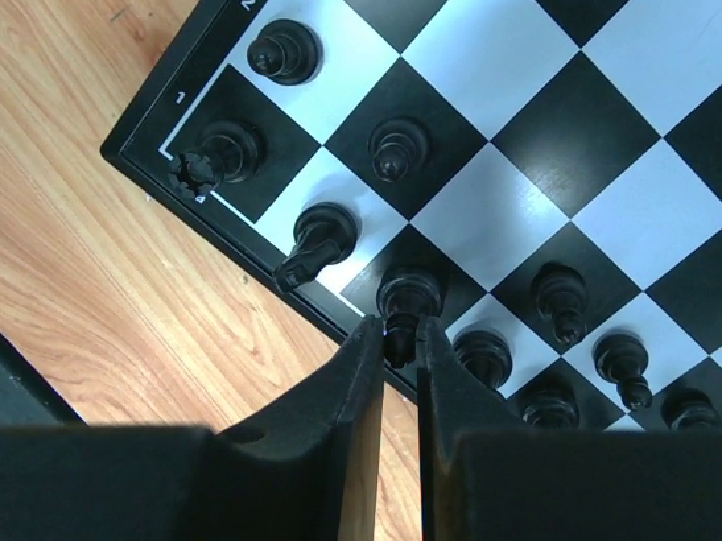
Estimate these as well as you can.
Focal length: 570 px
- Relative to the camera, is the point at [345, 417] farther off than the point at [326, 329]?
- no
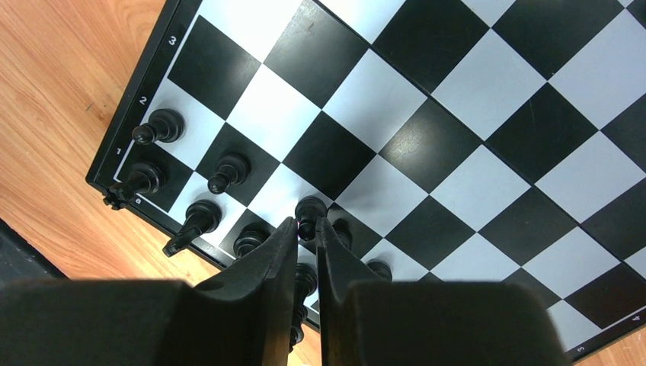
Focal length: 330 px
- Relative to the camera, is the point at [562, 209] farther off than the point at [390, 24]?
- yes
